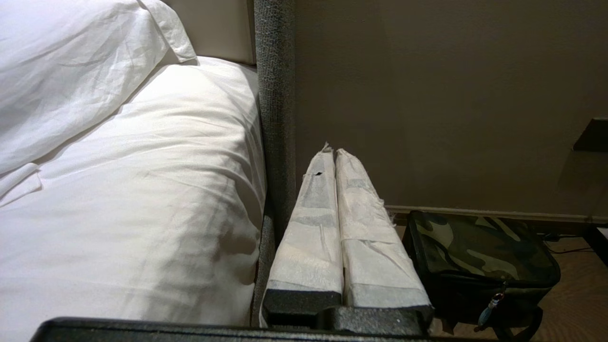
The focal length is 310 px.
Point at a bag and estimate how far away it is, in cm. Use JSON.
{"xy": [486, 266], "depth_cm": 71.2}
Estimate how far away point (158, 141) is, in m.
0.352
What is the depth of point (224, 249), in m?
0.338
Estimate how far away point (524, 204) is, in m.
0.958
